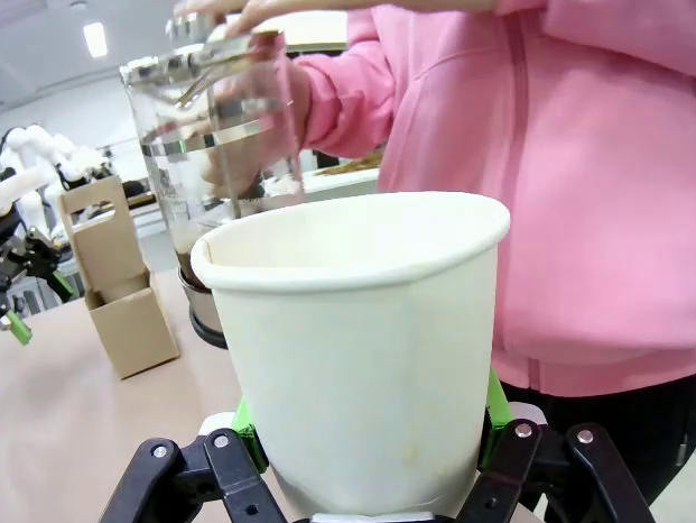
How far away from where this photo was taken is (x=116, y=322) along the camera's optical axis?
1.334 feet

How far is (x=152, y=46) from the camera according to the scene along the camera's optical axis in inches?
171.77

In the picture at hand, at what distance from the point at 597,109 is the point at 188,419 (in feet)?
1.340

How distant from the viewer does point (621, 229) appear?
7.95 inches

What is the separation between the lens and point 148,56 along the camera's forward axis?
4.767m

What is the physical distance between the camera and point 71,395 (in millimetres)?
392

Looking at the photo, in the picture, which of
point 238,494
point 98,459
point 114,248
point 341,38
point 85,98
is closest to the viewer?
point 238,494

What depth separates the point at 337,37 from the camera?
6.024m

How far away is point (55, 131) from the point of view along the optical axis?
474.2 cm

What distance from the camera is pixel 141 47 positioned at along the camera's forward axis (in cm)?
426.8

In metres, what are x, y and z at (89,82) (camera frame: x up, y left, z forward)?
(2.673, 3.839, 4.788)

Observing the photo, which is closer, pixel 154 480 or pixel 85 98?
pixel 154 480

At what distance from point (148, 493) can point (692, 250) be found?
27.5 centimetres

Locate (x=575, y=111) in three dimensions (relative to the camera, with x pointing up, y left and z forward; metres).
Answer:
(0.092, -0.139, 0.212)

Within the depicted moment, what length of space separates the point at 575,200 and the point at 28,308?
2.763 metres

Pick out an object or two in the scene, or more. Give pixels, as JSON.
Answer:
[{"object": "cup", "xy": [360, 349]}, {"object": "little dark drink", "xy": [191, 276]}]

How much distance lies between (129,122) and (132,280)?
19.537 ft

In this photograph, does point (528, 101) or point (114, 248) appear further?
point (114, 248)
